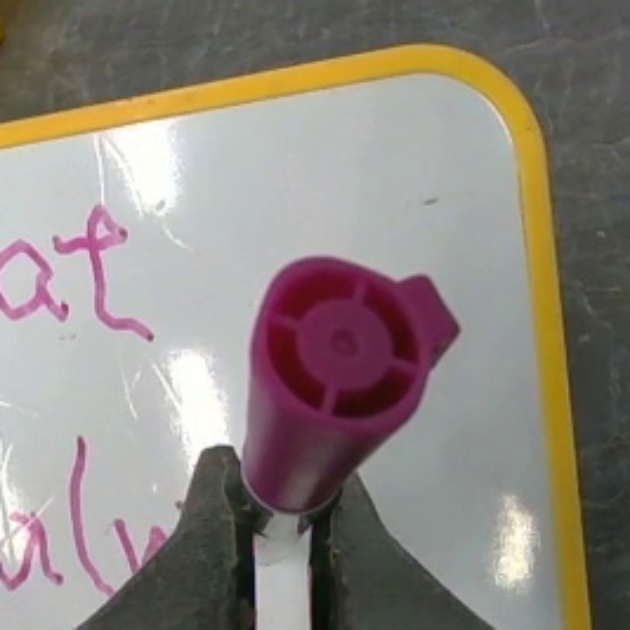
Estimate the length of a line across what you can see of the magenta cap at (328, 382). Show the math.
Physical span ≈ 1.3 cm
Edge pixels: (252, 340), (403, 423)
Apparent span = sqrt((403 - 252)^2 + (423 - 340)^2) = 172 px
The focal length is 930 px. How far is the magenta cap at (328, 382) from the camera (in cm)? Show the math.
Distance from the camera = focal length * physical span / apparent span = 930 * 1.3 / 172 = 7.0 cm
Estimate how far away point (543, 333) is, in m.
0.19
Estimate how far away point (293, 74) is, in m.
0.19
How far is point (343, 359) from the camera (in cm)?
6.8
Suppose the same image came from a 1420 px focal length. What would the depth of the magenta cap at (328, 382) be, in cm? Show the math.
Distance from the camera = focal length * physical span / apparent span = 1420 * 1.3 / 172 = 10.7 cm
